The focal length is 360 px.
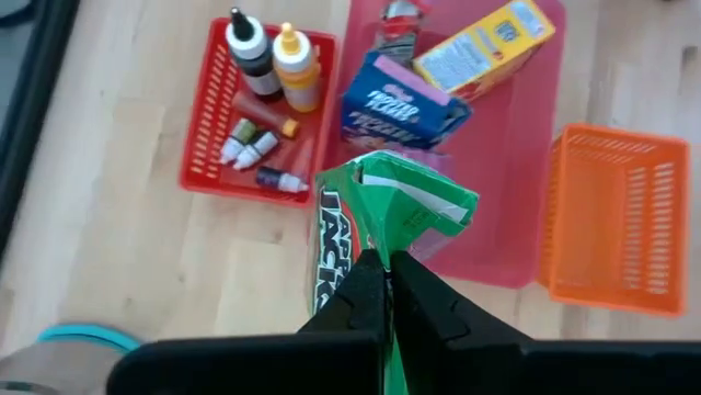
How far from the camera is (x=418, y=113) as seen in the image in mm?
224

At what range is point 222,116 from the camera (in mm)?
336

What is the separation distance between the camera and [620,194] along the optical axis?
1.154 ft

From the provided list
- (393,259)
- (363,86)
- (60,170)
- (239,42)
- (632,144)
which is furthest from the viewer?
(60,170)

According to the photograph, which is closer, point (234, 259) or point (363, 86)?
point (363, 86)

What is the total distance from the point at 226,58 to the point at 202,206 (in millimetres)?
139

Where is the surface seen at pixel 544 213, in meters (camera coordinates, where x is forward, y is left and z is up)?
(0.317, -0.172, -0.011)

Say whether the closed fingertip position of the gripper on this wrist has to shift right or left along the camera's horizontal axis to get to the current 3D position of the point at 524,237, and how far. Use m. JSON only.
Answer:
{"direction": "right", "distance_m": 0.138}

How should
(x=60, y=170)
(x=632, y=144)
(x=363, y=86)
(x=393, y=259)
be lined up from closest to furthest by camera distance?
(x=393, y=259) → (x=363, y=86) → (x=632, y=144) → (x=60, y=170)

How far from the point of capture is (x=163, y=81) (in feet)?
1.155

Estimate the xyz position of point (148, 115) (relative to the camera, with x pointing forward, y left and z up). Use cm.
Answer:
(34.8, 20.3, 8.4)

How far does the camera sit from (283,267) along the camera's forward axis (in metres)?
0.337

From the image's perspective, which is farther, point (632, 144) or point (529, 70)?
point (529, 70)

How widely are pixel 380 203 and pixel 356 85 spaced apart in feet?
0.470

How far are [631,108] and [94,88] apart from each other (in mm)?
546

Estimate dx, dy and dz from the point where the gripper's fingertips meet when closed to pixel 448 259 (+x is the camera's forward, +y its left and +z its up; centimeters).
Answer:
(23.2, -8.2, -3.7)

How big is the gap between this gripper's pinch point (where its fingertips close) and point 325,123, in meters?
0.205

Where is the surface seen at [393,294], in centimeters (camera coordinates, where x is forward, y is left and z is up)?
(8.7, -1.0, -2.3)

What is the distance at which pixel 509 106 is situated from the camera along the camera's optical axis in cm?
35.9

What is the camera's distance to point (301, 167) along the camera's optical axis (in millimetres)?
345

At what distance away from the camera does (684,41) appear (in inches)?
14.69

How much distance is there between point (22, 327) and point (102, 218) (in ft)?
0.391

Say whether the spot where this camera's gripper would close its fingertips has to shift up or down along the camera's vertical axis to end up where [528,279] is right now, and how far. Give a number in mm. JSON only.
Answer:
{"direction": "down", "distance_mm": 42}

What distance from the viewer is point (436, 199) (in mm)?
107

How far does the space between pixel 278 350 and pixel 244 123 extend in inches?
12.67

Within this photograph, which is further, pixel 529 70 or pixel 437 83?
pixel 529 70

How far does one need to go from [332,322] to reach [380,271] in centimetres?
2.7
